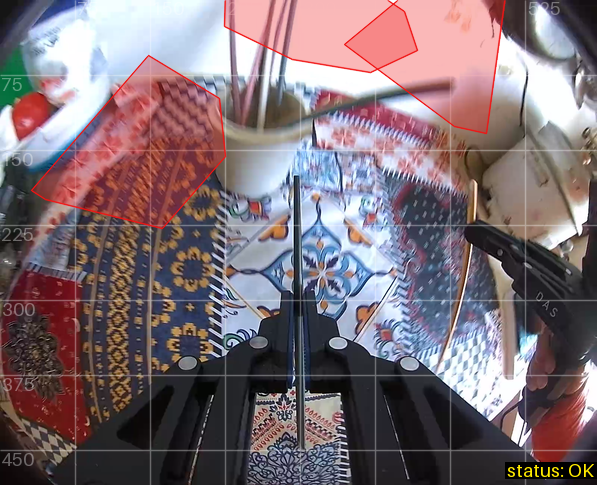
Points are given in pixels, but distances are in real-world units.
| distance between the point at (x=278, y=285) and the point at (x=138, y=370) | 16 cm |
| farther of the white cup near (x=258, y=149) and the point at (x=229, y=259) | the point at (x=229, y=259) |
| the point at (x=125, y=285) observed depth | 17 cm |
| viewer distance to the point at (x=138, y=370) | 15 cm |
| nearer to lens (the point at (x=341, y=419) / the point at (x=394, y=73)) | the point at (x=341, y=419) |
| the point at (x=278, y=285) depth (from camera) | 21 cm |
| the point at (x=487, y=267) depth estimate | 32 cm |
